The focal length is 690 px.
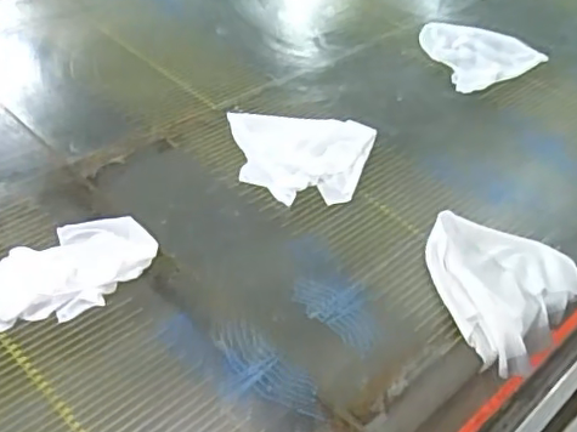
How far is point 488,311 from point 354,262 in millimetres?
168

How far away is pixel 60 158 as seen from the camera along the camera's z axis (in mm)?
955

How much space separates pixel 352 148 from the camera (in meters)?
1.024

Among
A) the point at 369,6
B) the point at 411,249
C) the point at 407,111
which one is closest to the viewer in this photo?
the point at 411,249

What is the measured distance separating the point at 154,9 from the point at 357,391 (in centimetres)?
91.5

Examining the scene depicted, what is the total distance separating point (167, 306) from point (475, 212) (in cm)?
45.5

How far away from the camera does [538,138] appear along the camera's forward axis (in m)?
1.124

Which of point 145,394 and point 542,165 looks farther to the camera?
point 542,165

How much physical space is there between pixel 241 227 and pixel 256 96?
0.327 meters

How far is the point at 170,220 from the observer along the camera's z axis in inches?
34.50

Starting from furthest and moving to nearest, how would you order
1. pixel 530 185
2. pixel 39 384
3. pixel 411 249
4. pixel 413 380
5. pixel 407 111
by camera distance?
pixel 407 111 → pixel 530 185 → pixel 411 249 → pixel 413 380 → pixel 39 384

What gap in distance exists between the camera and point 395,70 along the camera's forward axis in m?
1.233

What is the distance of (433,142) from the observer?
109.1 cm

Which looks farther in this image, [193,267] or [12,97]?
[12,97]

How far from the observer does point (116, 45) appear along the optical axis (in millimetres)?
1209

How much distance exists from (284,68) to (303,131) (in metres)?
0.219

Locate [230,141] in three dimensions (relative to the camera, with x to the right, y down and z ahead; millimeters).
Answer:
(-86, -111, 1017)

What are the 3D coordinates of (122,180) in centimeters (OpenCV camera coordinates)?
(-22.7, -4.9, 92.9)

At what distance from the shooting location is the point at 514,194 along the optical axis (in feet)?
3.305

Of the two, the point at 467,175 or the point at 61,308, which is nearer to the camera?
the point at 61,308

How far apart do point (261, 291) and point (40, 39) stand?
0.704 metres

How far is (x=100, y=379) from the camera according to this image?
27.38 inches

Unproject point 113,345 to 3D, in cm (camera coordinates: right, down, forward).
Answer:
(-18.7, 13.8, 72.8)
